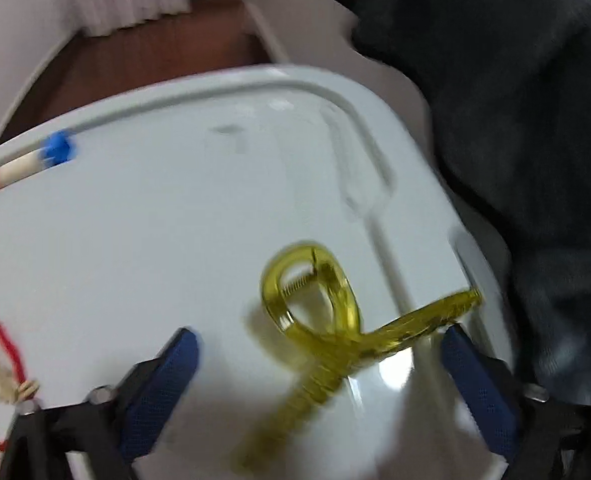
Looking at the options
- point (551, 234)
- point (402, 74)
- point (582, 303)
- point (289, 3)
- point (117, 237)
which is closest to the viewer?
point (582, 303)

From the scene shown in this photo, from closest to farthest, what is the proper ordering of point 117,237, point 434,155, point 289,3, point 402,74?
point 117,237, point 434,155, point 402,74, point 289,3

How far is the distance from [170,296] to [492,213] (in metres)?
0.167

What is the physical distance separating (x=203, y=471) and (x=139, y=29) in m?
1.795

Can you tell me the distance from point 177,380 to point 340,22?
1.302 ft

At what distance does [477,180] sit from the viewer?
6.09 inches

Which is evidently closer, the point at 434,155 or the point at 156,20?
the point at 434,155

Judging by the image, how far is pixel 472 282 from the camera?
0.120 metres

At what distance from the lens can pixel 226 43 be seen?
1.018 metres

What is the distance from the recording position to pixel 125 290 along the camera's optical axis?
0.124 meters

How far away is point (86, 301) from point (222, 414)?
0.083 m

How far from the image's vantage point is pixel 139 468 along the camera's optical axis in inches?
3.39

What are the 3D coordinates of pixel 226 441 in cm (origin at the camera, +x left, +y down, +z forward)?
(2.7, 7.4, 9.5)

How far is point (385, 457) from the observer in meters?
0.092

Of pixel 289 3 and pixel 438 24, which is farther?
pixel 289 3

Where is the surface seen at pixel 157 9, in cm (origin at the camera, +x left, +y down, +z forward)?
(75.6, -121.0, 118.0)

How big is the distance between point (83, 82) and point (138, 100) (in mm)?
1224

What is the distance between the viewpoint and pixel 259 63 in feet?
3.063

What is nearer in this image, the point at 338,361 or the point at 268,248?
the point at 338,361

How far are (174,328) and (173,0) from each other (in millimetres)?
1772

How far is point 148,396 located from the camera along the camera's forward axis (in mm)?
71

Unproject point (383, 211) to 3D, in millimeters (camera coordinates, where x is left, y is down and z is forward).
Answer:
(-41, -14, 142)

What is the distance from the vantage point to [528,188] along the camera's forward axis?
0.123 meters
